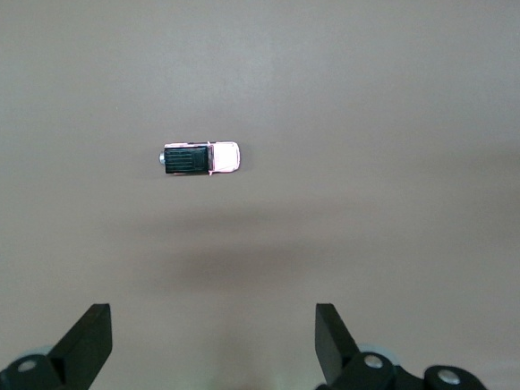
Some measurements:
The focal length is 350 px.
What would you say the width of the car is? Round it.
5 centimetres.
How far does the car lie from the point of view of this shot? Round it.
56 centimetres.
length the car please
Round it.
13 centimetres.
